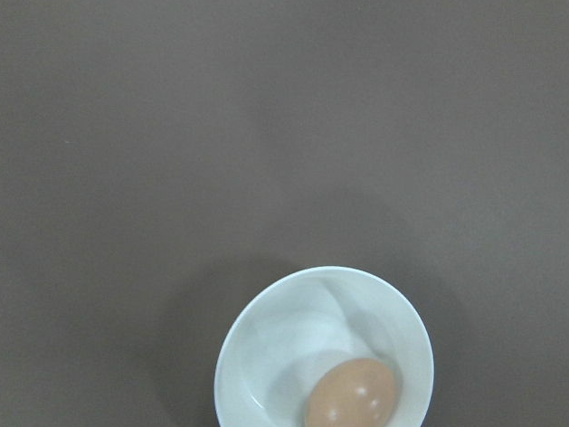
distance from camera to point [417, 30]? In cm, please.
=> Around 28.3 cm.
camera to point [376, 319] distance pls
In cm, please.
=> Around 25.7 cm.
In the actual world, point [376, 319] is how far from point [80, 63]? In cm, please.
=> Close to 23.2 cm.
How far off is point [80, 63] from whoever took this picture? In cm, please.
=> Somewhere near 24.3 cm.
